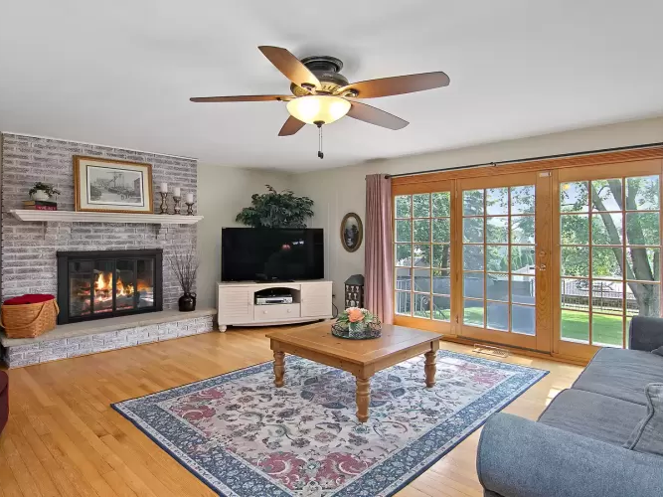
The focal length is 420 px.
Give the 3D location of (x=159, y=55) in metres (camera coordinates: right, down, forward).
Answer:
(-0.95, -1.07, 2.29)

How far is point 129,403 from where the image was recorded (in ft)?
9.80

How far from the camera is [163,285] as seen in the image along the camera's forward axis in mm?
5194

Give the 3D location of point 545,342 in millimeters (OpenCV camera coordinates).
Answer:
(2129, 937, 4248)

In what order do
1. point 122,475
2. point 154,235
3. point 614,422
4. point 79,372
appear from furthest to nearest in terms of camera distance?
point 154,235, point 79,372, point 122,475, point 614,422

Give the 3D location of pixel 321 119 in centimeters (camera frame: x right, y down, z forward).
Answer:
(-6, -72, 235)

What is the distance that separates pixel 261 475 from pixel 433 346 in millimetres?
1688

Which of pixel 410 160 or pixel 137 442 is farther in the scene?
pixel 410 160

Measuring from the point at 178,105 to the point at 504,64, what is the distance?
2284 mm

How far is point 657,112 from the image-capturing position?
3.46 meters

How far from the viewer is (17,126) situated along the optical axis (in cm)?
377

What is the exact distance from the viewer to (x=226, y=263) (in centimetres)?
552

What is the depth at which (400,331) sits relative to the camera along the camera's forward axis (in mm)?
3469

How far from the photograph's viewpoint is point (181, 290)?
5.38 meters

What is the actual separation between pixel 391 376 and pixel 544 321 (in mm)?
1786

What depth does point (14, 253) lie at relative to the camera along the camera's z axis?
4.10 meters

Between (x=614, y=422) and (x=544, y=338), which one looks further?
(x=544, y=338)

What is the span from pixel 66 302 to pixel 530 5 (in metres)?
4.79

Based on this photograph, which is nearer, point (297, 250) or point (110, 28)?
point (110, 28)

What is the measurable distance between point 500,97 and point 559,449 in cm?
258

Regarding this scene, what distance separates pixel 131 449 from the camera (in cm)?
236

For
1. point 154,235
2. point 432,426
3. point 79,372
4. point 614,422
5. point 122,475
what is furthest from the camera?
point 154,235

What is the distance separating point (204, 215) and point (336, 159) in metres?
1.95
